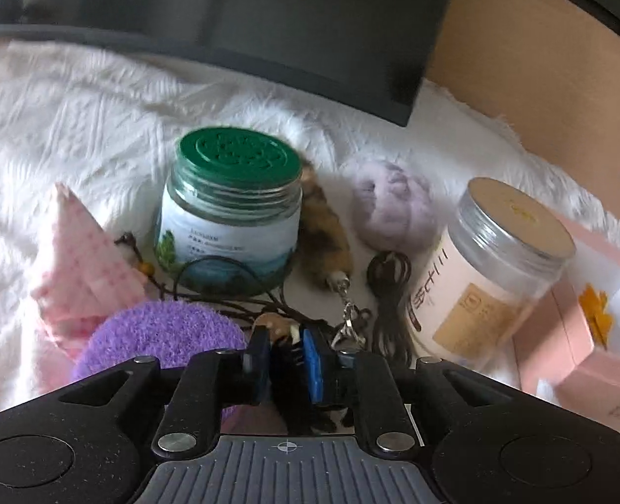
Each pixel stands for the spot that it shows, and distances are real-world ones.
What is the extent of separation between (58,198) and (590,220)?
22.13 inches

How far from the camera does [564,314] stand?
203 mm

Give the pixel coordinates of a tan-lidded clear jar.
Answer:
(488, 265)

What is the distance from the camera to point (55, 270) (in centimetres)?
13.4

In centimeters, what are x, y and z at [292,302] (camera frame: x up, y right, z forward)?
(-3.1, -1.1, 22.5)

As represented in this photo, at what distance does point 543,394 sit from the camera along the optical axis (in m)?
0.191

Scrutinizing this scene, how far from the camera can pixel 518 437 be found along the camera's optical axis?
5.7 cm

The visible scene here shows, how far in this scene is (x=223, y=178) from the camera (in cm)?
16.6

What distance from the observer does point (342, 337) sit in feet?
0.670

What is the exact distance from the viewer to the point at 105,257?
0.165 metres

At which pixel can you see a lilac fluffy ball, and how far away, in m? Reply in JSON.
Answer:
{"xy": [394, 206], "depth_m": 0.270}

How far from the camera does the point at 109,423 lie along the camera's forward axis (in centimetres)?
6.0

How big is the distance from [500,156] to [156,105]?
1.165 feet

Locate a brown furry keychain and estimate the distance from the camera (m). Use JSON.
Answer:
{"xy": [324, 230], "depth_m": 0.237}

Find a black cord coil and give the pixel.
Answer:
(391, 275)

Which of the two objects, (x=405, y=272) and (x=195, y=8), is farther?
(x=195, y=8)

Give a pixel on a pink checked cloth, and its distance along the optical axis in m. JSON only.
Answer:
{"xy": [79, 260], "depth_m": 0.146}

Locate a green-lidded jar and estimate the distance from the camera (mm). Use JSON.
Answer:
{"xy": [230, 206], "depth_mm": 170}

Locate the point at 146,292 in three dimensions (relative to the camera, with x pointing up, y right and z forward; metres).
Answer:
(-0.023, -0.090, 0.189)

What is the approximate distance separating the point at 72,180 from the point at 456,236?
23.7 centimetres

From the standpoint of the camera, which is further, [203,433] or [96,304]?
[96,304]

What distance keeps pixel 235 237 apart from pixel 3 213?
0.593ft

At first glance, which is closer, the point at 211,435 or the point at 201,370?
the point at 211,435
